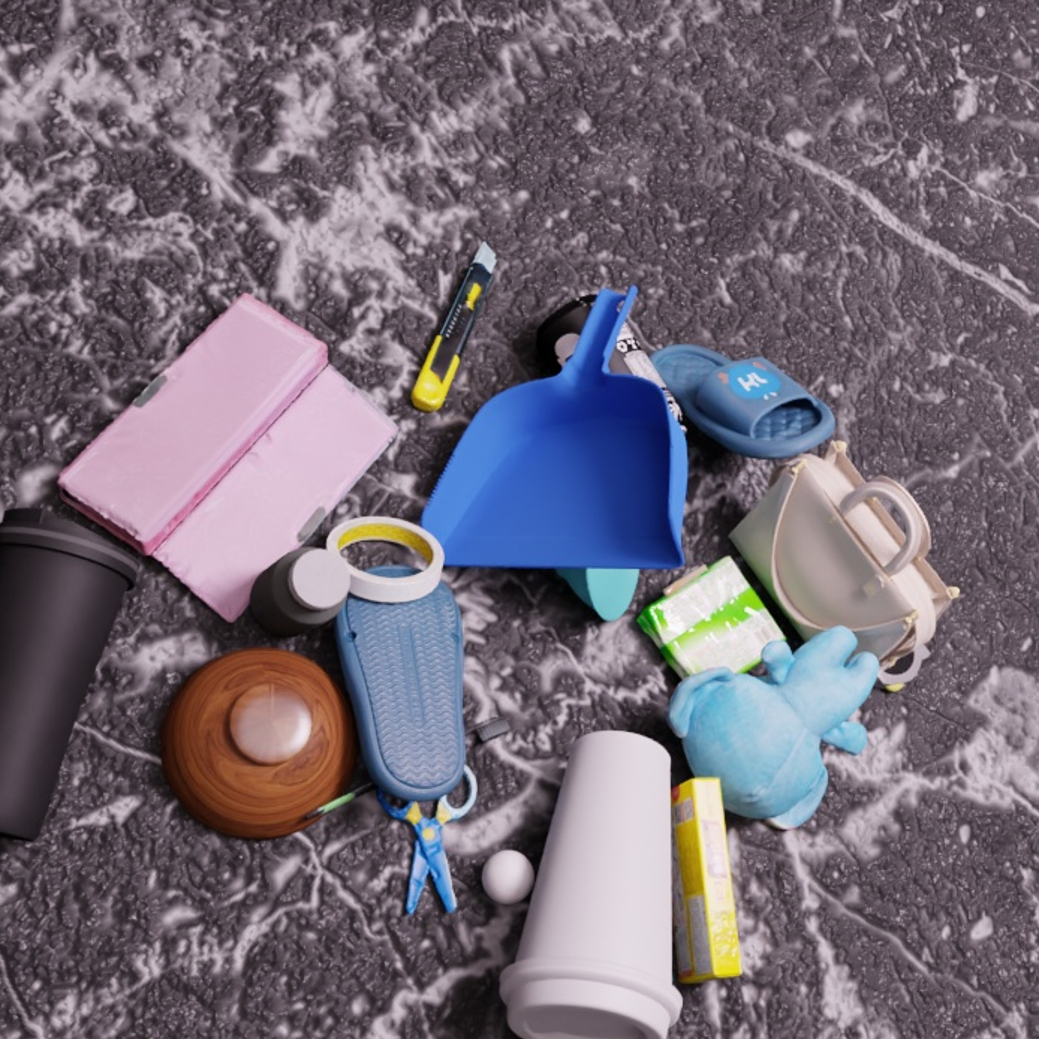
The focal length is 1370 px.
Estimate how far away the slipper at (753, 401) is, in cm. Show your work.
Edges: (668, 345), (807, 451)
Actual size across the view ~ 15.5 cm
Size in pixels = sqrt((807 - 668)**2 + (451 - 345)**2) = 175 px
Depth = focal length * actual size / size in pixels = 1370 * 15.5 / 175 = 121.3 cm
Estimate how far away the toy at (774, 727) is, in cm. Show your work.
Edges: (669, 726), (863, 726)
Actual size across the view ~ 16.2 cm
Size in pixels = 863 - 669 = 194 px
Depth = focal length * actual size / size in pixels = 1370 * 16.2 / 194 = 114.4 cm
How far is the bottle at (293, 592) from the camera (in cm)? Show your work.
Edges: (250, 591), (348, 591)
Actual size across the view ~ 7.4 cm
Size in pixels = 348 - 250 = 98 px
Depth = focal length * actual size / size in pixels = 1370 * 7.4 / 98 = 103.4 cm
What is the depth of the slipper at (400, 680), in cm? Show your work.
Edges: (394, 604), (424, 800)
Actual size across the view ~ 15.5 cm
Size in pixels = sqrt((424 - 394)**2 + (800 - 604)**2) = 198 px
Depth = focal length * actual size / size in pixels = 1370 * 15.5 / 198 = 107.2 cm
